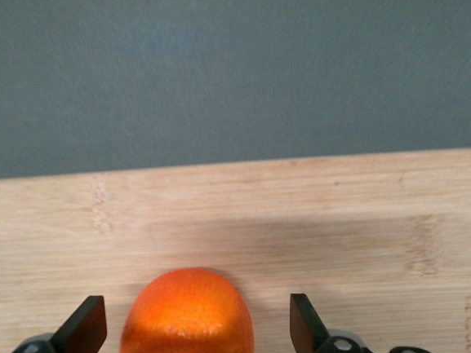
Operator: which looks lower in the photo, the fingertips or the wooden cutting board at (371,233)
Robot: the fingertips
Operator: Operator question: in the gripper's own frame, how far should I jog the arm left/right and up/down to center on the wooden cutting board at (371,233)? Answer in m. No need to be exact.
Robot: right: 0.10 meters, up: 0.04 meters
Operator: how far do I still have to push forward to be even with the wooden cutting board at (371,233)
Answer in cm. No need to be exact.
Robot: 2 centimeters
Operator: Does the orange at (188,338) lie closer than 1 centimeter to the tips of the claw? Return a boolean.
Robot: false
